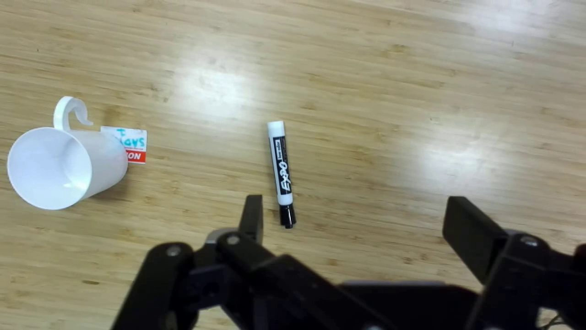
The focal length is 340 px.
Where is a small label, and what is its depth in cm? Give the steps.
Location: (279, 145)
Edges: (278, 137), (286, 193)
Span in pixels = sqrt((286 - 278)^2 + (193 - 137)^2) = 57 px
Real span ≈ 6.1 cm
Depth = focal length * real span / span in pixels = 340 * 6.1 / 57 = 36.4 cm
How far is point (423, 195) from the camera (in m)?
0.386
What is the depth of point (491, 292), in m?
0.083
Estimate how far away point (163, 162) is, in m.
0.372
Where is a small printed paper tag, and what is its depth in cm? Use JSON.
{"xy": [131, 136], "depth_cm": 36.8}
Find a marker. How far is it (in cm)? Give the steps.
Location: (275, 126)
Edges: (275, 121), (288, 228)
Span in pixels = sqrt((288 - 275)^2 + (228 - 121)^2) = 108 px
Real span ≈ 11.6 cm
Depth = focal length * real span / span in pixels = 340 * 11.6 / 108 = 36.5 cm
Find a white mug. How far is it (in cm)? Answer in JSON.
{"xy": [67, 163], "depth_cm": 34.5}
